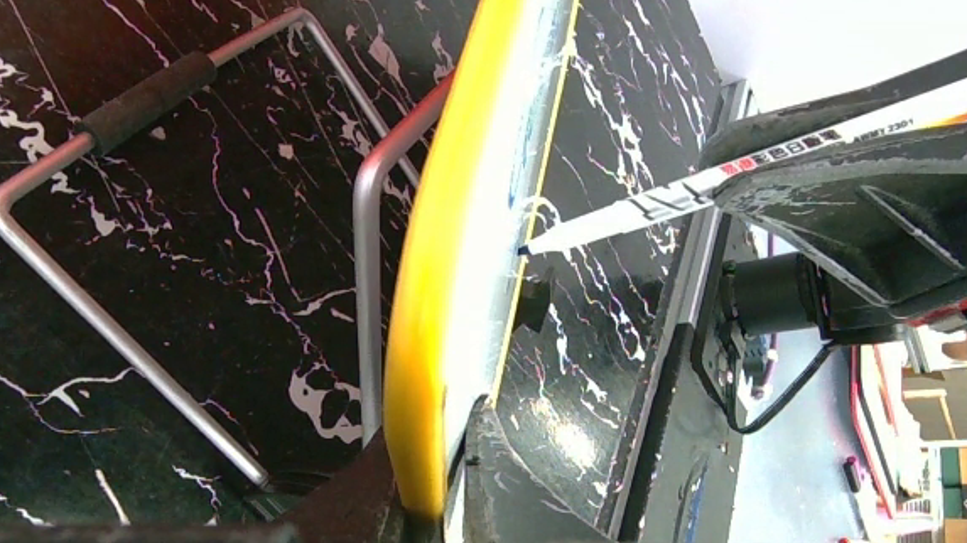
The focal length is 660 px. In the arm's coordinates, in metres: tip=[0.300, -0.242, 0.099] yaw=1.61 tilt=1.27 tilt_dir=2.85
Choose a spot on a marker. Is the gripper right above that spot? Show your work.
Marker: at (954, 103)
Going straight down, the gripper lands at: (231, 445)
Gap right in the picture ≈ 0.093 m
Gap up in the picture ≈ 0.084 m
Picture right, in the arm's axes = (cos(yaw), sin(yaw)) = (cos(1.61), sin(1.61)) = (-0.039, 0.999)
Picture up, in the arm's axes = (-sin(yaw), cos(yaw)) = (-0.999, -0.039)
Move = gap right · picture right + gap up · picture up = 0.093 · (-0.039, 0.999) + 0.084 · (-0.999, -0.039) = (-0.088, 0.090) m
New position = tip + move = (0.300, -0.242) + (-0.088, 0.090) = (0.212, -0.152) m
Length of the move = √((-0.088)² + 0.090²) = 0.126 m
Lined up (within 0.02 m)? 0.126 ≥ 0.02, so no
